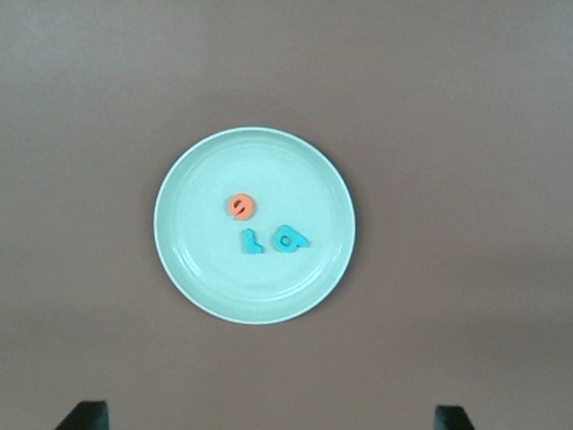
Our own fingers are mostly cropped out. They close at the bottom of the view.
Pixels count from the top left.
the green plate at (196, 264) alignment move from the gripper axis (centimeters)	left by 10, down by 4
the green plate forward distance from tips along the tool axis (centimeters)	41
